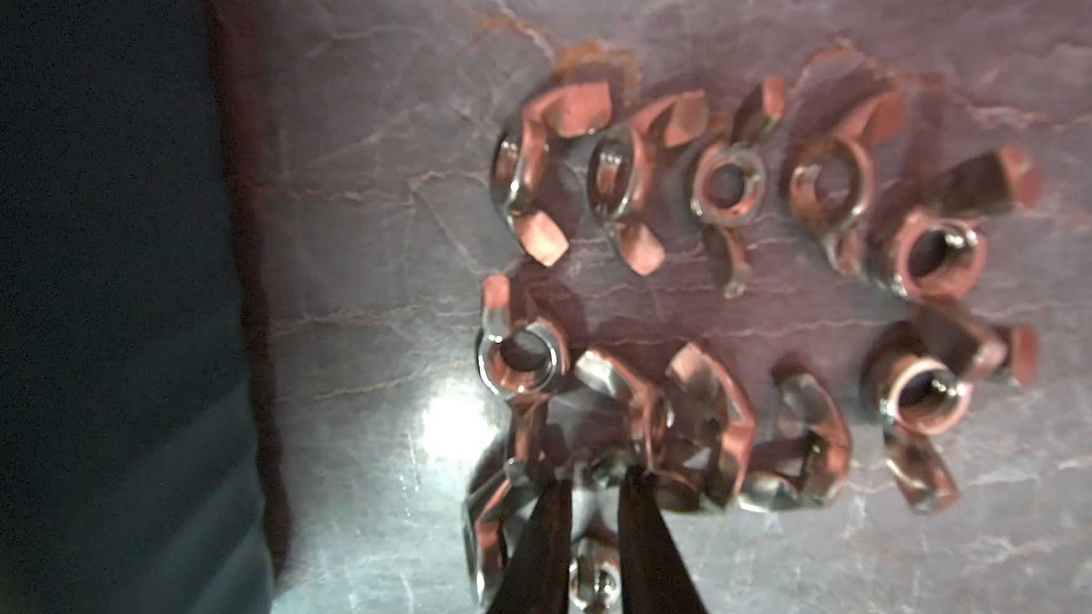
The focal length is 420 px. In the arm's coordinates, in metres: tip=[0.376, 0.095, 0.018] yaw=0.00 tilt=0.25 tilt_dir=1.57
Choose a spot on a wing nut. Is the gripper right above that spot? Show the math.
Wing nut: at (594, 586)
Spot straight below the gripper: (592, 487)
Offset right in the picture ≈ 0.000 m
Offset up in the picture ≈ -0.025 m
Picture right, in the arm's axes = (cos(yaw), sin(yaw)) = (cos(0.00), sin(0.00)) = (1.000, 0.000)
Picture up, in the arm's axes = (-sin(yaw), cos(yaw)) = (0.000, 1.000)
Move = offset right * picture right + offset up * picture up = 0.000 * (1.000, 0.000) + (-0.025) * (0.000, 1.000) = (0.000, -0.025) m
Goal = tip + move = (0.376, 0.095) + (0.000, -0.025) = (0.376, 0.070) m
Length of the move = sqrt(0.000^2 + (-0.025)^2) = 0.025 m
Lined up (within 0.02 m)? 0.025 >= 0.02, so no
